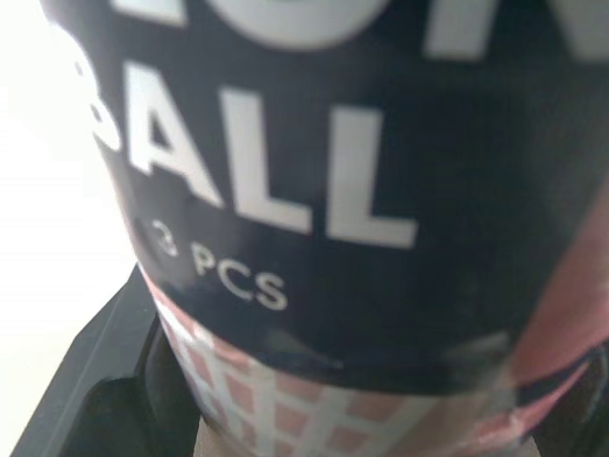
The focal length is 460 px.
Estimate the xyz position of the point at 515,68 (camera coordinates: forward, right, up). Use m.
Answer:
(0.033, 0.016, 0.012)

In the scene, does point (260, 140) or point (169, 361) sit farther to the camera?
point (169, 361)

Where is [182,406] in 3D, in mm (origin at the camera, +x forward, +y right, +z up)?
(66, -17, -25)

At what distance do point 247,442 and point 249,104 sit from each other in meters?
0.045

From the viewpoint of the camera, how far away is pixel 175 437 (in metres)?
0.064

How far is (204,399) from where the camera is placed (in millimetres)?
62

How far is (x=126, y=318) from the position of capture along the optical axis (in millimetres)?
62

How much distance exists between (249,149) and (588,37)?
0.090 feet

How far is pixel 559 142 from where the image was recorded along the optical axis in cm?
3.6

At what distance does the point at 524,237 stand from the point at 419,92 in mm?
17

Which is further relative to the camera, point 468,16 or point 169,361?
point 169,361

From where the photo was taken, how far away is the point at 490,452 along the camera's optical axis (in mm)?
60

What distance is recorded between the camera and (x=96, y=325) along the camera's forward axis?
0.061 metres

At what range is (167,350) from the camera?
0.202 feet

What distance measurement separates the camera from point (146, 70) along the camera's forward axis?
0.040 m

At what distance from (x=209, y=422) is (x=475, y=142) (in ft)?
0.177

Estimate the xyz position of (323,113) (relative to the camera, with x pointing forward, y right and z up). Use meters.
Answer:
(0.037, 0.001, 0.009)

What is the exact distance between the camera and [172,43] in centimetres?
3.8
